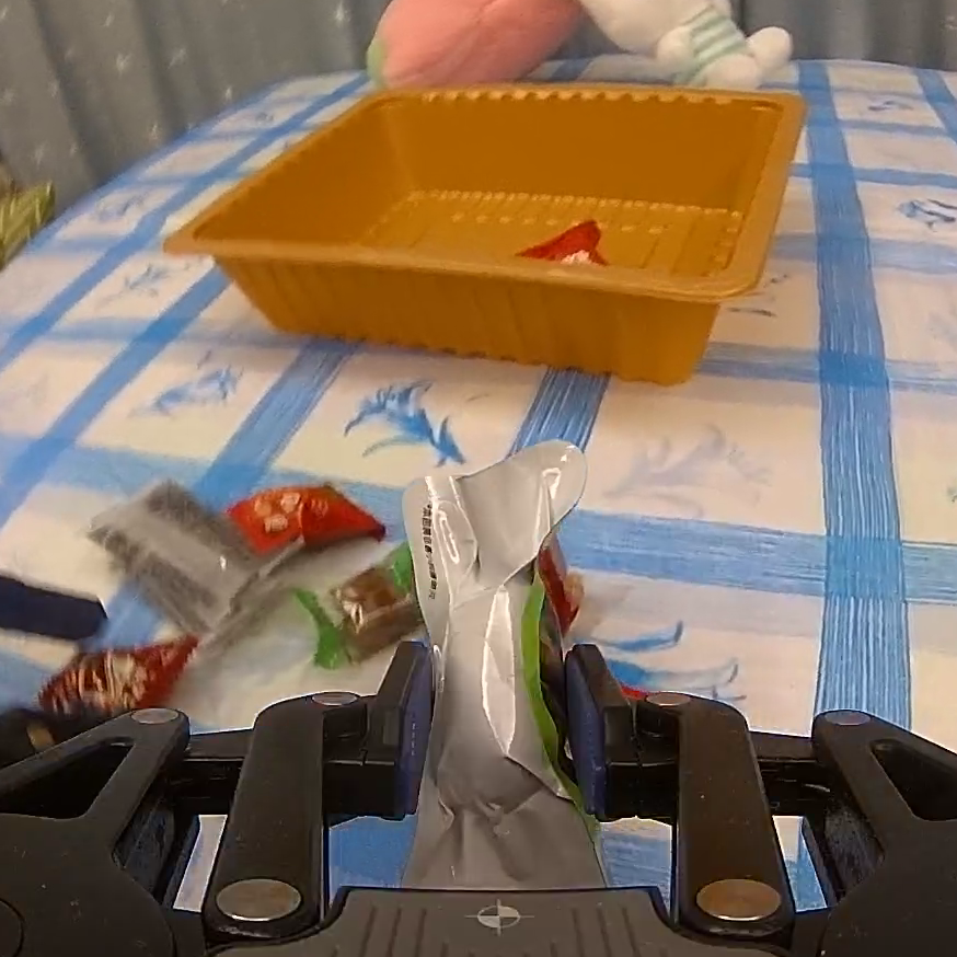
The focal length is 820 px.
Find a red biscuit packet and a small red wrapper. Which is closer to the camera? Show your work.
Red biscuit packet: at (308, 518), depth: about 26.3 cm
Small red wrapper: at (106, 680), depth: about 22.4 cm
Comparison: 22.4 < 26.3
Closer: small red wrapper
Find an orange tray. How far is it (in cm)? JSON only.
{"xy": [703, 186], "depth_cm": 42.2}
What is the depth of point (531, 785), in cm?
11.9
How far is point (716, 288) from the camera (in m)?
0.259
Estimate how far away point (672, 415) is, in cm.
31.0
